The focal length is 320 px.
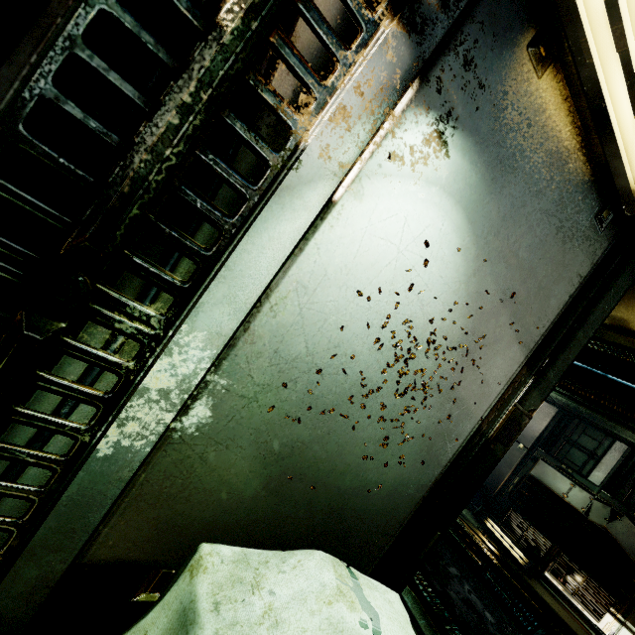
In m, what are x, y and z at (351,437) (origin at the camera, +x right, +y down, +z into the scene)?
(0.16, 0.57, 1.51)

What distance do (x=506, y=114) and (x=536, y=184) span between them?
37 cm

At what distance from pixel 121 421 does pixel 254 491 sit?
658 mm

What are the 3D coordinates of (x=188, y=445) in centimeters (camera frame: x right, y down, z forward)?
(-48, 48, 118)

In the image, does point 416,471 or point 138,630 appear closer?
point 138,630

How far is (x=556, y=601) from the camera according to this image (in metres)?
7.73

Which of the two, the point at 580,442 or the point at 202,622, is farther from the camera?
the point at 580,442

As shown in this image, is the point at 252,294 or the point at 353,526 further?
the point at 353,526

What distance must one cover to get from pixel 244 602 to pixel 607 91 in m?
2.28

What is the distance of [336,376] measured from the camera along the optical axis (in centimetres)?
136

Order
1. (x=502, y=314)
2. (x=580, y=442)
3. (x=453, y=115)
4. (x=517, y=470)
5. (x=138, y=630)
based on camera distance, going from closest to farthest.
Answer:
(x=138, y=630) → (x=453, y=115) → (x=502, y=314) → (x=580, y=442) → (x=517, y=470)

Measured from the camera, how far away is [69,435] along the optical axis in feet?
3.29

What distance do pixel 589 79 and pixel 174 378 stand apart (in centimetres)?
203

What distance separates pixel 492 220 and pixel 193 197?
1.26 metres

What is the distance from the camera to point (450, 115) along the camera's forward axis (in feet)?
3.88

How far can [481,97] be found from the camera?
3.98 ft

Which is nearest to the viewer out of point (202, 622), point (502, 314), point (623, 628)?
point (202, 622)

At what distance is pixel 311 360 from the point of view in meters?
1.28

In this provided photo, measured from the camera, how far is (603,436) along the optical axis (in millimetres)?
9625

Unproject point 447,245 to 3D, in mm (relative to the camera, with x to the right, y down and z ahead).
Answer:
(566, -312, 1378)

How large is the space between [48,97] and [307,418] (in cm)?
128

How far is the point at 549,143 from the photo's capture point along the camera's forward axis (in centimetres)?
143

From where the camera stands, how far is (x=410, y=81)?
1.05 m
